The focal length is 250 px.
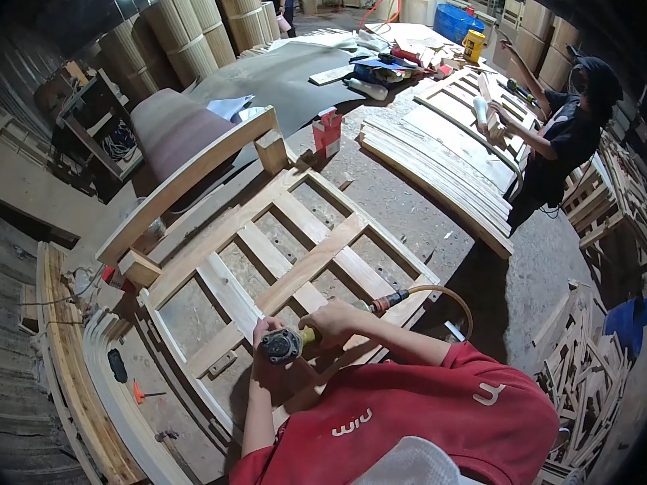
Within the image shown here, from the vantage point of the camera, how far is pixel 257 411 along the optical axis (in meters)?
0.350

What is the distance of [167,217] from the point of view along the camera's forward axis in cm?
70.9

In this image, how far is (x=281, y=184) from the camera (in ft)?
2.282

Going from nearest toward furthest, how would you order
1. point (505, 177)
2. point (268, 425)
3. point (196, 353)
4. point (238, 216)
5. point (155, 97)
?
point (268, 425), point (196, 353), point (238, 216), point (505, 177), point (155, 97)

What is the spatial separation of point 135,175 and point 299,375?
85.34 inches

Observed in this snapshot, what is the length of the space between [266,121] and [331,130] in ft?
0.609

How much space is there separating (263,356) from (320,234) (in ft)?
1.090

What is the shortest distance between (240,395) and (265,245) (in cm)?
38.7

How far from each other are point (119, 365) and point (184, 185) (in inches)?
25.23

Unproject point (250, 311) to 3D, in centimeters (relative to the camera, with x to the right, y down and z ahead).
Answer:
(-17.1, 16.3, 55.3)

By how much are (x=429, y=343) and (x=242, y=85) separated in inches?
48.28

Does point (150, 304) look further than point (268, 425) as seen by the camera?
Yes

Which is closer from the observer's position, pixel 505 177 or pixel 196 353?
pixel 196 353

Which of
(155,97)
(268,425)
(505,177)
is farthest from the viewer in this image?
(155,97)

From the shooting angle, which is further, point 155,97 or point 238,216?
point 155,97

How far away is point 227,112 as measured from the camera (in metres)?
0.875

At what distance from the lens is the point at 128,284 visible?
63.0cm

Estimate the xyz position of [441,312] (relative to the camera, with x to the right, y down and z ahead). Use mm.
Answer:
(633, 368, 1181)

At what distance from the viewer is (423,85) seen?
1000mm

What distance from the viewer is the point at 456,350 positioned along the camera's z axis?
1.096 feet

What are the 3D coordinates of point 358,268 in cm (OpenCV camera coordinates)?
(8.4, 6.1, 58.6)

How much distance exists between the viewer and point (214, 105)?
0.992 meters

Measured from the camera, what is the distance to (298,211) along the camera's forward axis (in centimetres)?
65.1
